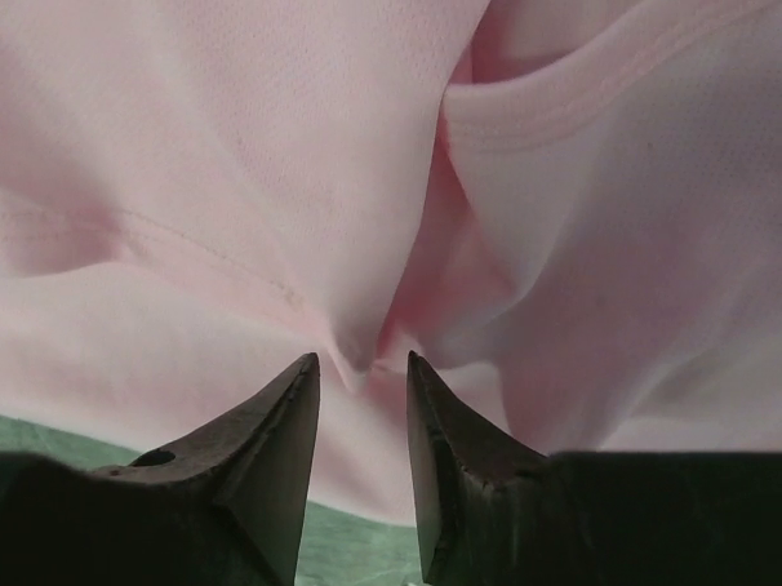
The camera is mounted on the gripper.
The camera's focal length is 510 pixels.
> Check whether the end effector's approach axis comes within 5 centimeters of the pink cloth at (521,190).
No
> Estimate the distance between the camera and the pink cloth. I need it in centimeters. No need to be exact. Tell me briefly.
Estimated at 11 centimeters.
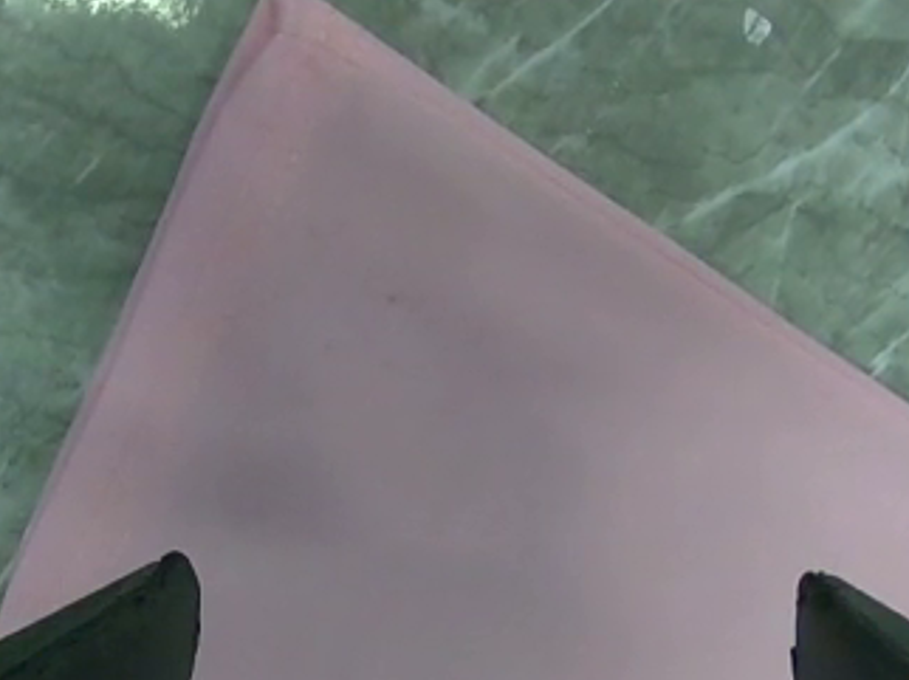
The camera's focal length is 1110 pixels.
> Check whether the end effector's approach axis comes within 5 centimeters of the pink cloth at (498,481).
No
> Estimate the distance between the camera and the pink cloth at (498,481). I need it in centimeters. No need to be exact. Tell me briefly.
Estimated at 24 centimeters.
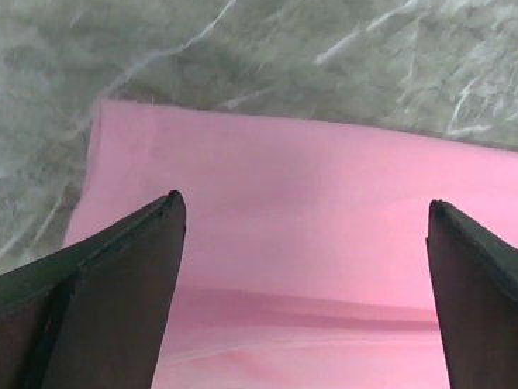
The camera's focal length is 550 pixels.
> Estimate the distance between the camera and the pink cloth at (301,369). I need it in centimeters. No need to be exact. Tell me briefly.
Estimated at 27 centimeters.
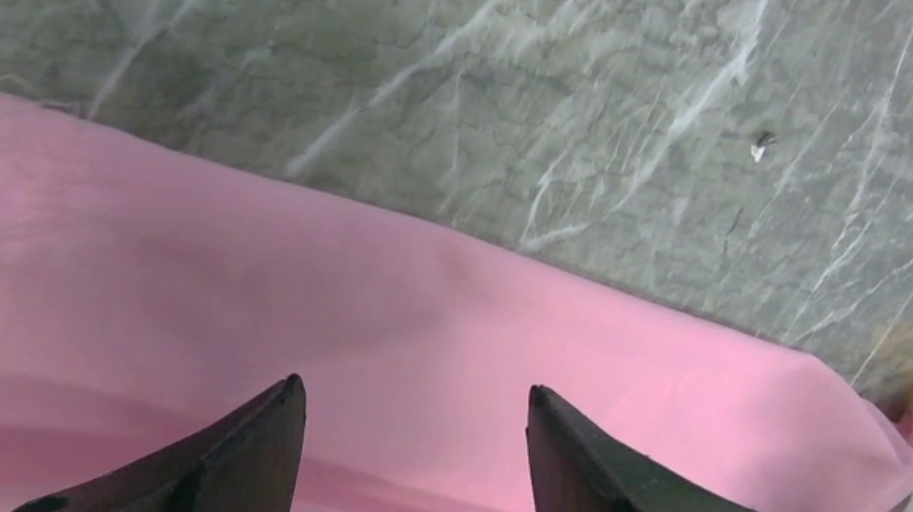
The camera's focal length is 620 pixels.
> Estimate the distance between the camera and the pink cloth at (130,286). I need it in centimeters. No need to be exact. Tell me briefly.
Estimated at 15 centimeters.
